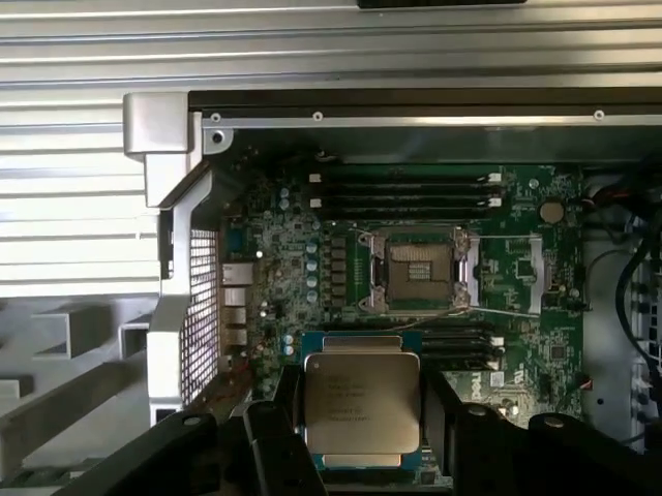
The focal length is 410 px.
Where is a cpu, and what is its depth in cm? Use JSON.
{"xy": [362, 401], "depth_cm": 13.4}
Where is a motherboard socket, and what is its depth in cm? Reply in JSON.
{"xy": [419, 271], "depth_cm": 34.8}
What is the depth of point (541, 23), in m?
0.370
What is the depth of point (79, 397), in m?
0.308
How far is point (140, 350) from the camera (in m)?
0.346
